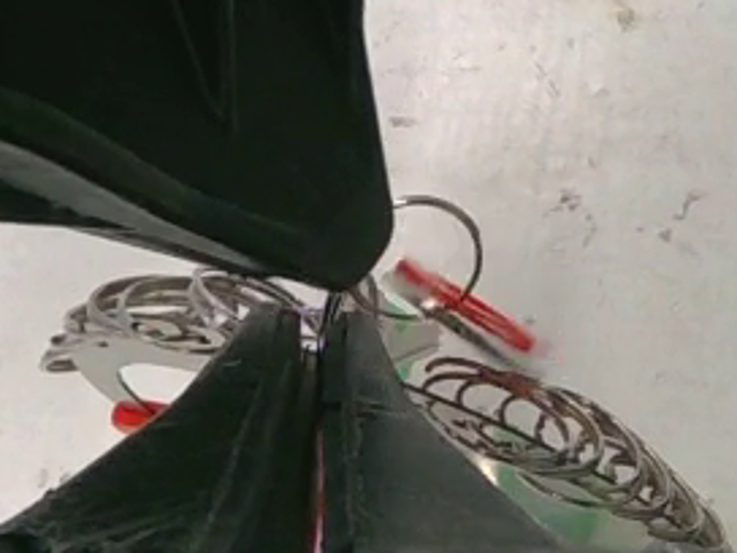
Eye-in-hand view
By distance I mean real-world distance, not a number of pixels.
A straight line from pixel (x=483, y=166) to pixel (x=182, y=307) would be 15.2 cm long.
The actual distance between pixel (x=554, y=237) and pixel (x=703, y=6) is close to 7.6 cm.
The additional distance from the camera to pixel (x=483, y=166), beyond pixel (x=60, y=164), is 22.2 cm.
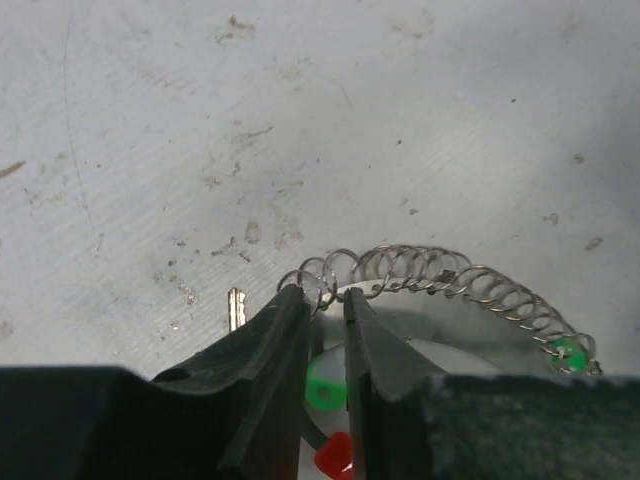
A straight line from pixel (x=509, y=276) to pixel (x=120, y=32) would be 22.4 cm long.
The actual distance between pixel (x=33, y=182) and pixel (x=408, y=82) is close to 18.4 cm.
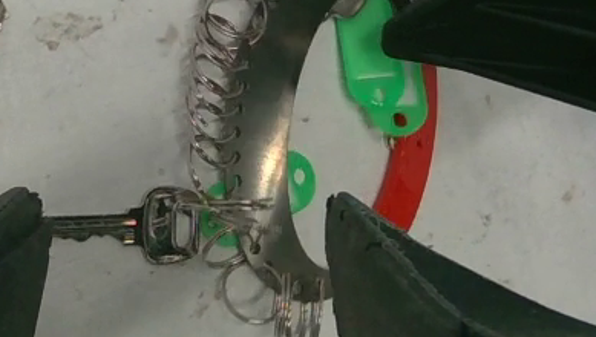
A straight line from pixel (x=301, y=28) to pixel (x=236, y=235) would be 7.9 cm long.
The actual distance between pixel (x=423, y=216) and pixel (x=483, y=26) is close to 8.6 cm.
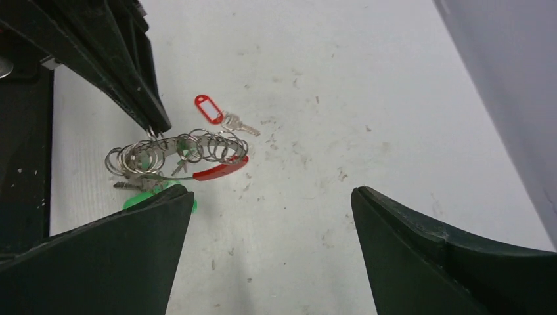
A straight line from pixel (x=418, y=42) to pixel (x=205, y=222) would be 52.6 cm long.
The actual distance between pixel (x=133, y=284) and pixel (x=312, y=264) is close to 28.9 cm.
